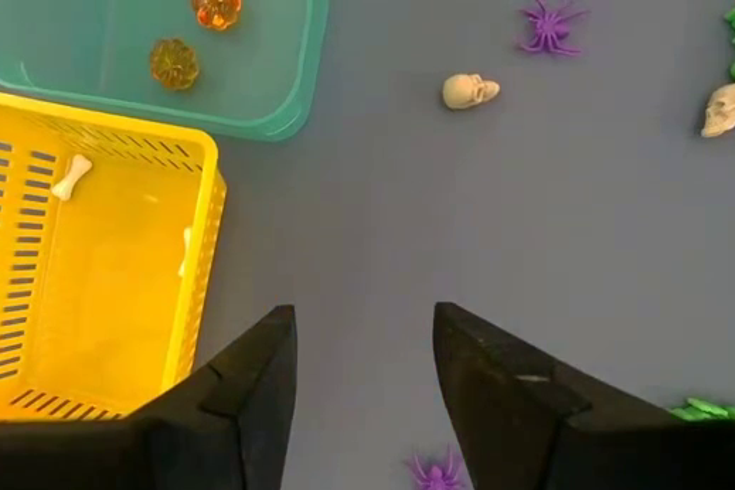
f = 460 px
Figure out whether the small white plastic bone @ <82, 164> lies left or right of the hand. left
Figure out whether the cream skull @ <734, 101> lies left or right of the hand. right
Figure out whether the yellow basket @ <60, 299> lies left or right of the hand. left
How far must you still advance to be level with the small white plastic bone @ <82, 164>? 0.138 metres
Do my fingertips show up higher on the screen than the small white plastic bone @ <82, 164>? no
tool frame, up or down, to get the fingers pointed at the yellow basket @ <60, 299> down
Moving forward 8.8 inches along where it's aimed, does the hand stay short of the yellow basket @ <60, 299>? no
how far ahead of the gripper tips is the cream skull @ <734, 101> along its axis 0.107 metres
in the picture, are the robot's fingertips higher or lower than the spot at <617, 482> higher
